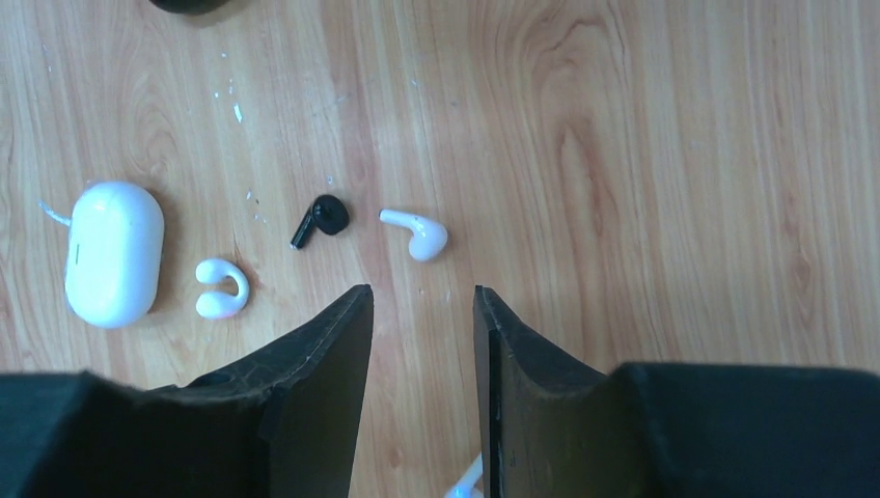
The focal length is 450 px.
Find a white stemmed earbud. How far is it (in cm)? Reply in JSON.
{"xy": [417, 233], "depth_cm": 18.8}
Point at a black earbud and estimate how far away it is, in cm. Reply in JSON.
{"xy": [322, 218], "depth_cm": 19.4}
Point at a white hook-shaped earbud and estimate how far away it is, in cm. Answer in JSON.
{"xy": [241, 288], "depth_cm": 20.6}
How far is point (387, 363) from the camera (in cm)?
20.5
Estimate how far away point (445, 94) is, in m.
0.192
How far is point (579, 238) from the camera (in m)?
0.190
